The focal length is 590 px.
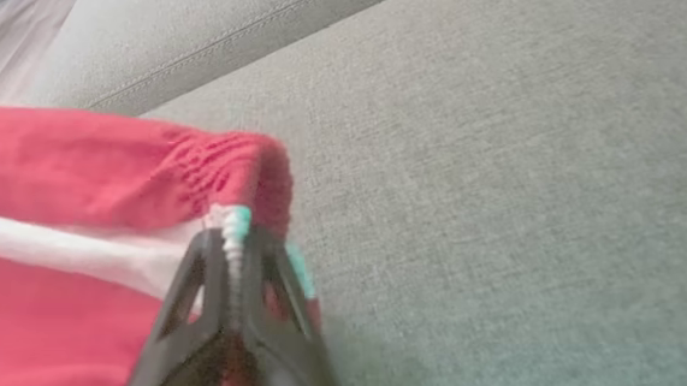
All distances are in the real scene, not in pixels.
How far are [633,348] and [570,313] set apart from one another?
1.5 centimetres

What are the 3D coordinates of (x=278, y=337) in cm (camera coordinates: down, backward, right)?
(1.9, -7.8, -0.9)

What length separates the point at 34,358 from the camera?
0.127 meters

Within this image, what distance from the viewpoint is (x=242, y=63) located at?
0.525 metres

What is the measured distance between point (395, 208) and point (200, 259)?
11.2 centimetres

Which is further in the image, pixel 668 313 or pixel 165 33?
pixel 165 33

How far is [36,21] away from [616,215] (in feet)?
9.761

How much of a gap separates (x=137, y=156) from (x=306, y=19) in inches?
16.13

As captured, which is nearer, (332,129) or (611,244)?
(611,244)

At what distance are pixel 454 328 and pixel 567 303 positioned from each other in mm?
27

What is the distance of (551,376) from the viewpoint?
145 millimetres

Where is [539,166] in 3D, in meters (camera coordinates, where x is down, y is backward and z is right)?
(-0.008, -0.191, 0.057)

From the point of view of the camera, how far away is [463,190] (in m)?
0.194

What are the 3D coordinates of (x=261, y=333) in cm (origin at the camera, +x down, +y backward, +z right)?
(1.9, -7.8, -1.1)

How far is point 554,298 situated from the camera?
0.519ft

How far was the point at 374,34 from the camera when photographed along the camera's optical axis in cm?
31.0

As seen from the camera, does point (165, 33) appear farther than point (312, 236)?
Yes

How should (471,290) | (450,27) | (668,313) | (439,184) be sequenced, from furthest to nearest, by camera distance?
1. (450,27)
2. (439,184)
3. (471,290)
4. (668,313)

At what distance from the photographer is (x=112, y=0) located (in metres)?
0.650

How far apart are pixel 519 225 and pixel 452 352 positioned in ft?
0.141

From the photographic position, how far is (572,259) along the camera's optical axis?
16.5 cm

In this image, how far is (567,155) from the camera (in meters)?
0.190

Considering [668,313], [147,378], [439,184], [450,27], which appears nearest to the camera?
[147,378]
